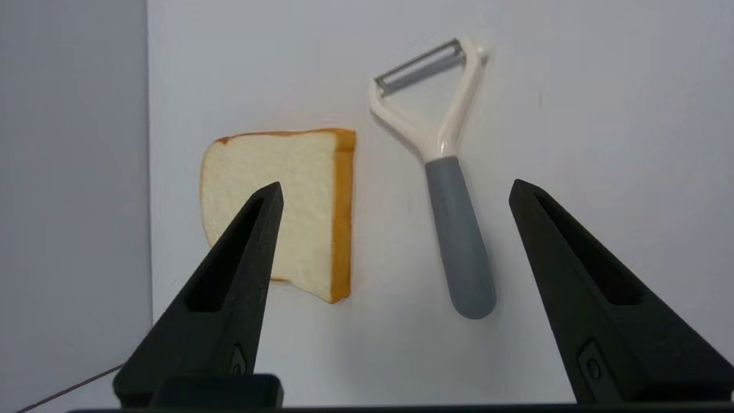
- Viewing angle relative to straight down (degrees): 33°
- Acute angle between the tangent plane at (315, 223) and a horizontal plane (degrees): 1°
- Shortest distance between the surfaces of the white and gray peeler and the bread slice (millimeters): 16 millimeters
